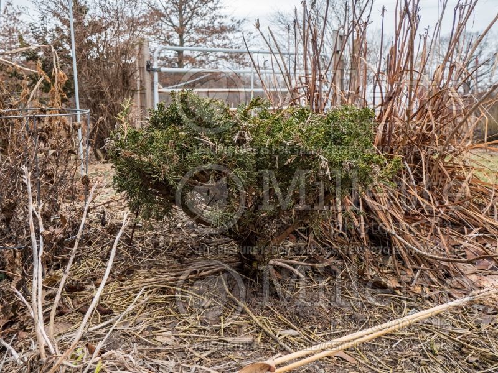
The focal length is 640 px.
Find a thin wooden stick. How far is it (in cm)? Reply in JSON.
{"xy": [34, 264], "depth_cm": 157.0}
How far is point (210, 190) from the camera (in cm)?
174.0
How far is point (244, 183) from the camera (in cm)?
168.1
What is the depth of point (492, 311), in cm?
201.7
